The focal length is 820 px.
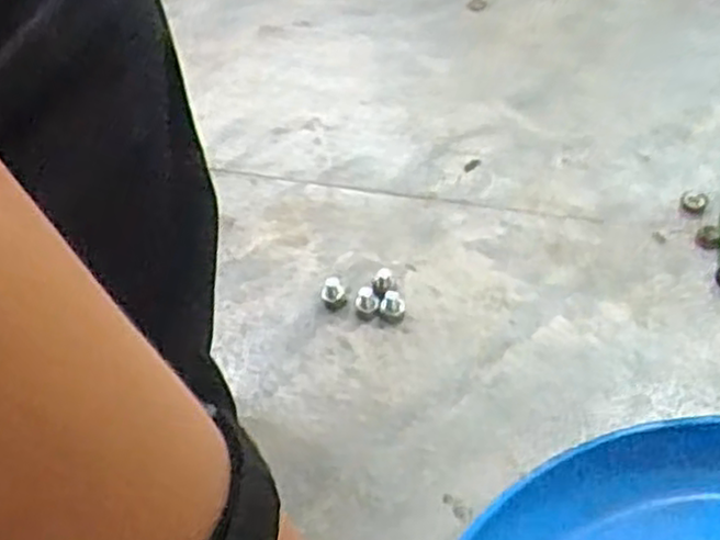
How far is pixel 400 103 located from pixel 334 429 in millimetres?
285

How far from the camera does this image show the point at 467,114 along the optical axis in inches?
23.12

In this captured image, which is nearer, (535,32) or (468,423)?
(468,423)

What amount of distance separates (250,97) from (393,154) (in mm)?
135

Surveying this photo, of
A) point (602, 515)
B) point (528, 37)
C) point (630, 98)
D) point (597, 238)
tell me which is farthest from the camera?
point (528, 37)

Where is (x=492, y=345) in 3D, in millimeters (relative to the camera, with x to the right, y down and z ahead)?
(73, 41, 451)

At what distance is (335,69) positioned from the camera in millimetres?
654

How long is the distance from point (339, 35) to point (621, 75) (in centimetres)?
23.4

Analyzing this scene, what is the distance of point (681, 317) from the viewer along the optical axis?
0.451 meters

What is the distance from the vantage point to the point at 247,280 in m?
0.505

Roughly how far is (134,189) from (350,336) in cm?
16.0

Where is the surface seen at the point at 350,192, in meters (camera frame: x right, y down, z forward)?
(-0.006, -0.052, 0.550)

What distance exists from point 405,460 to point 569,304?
134 millimetres

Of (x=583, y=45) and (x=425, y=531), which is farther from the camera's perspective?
(x=583, y=45)

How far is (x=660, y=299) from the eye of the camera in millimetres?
460

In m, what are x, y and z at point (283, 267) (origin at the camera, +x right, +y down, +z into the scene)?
(-0.048, -0.002, 0.509)

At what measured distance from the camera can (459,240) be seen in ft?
1.659

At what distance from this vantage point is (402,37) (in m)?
0.680

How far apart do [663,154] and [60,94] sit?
1.283 ft

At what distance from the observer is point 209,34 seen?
704 mm

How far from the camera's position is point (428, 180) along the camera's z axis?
548 mm

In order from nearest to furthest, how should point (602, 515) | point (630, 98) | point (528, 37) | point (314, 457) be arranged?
point (602, 515) < point (314, 457) < point (630, 98) < point (528, 37)

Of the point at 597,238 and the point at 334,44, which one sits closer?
the point at 597,238
